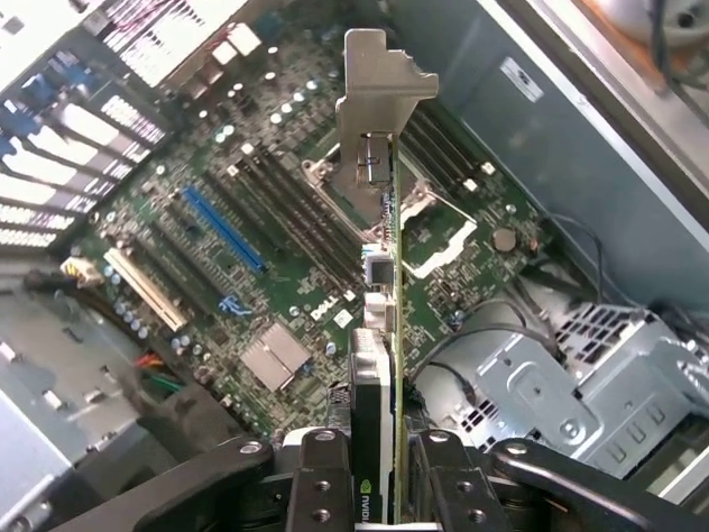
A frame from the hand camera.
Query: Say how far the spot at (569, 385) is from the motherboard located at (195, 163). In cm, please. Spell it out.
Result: Thirty-four centimetres.
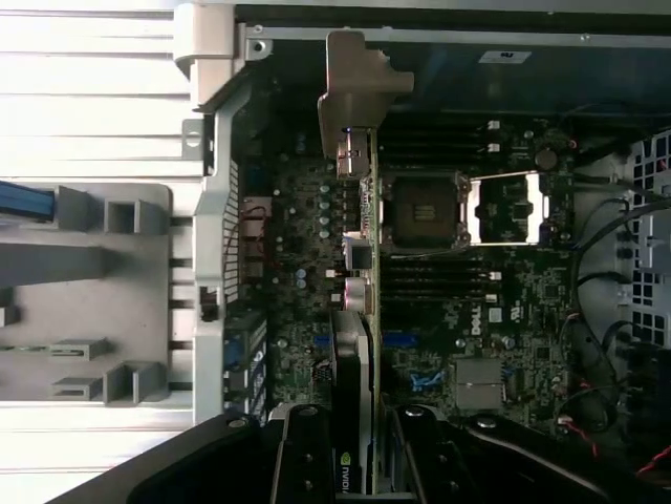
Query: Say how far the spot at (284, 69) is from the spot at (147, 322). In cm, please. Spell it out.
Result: Twenty-six centimetres.
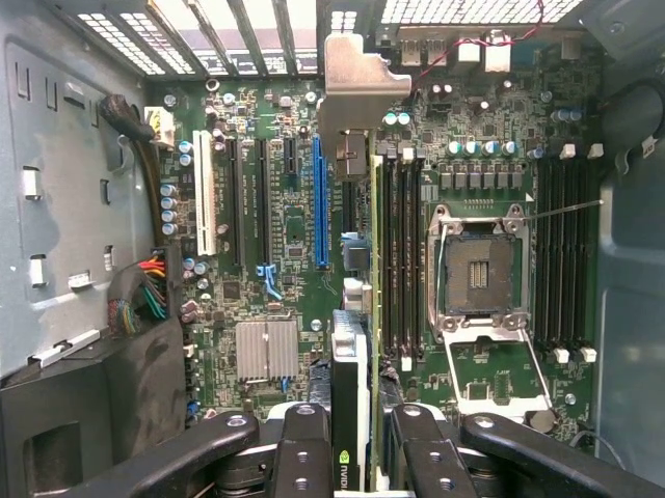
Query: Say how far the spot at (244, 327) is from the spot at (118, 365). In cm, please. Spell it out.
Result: Eleven centimetres.
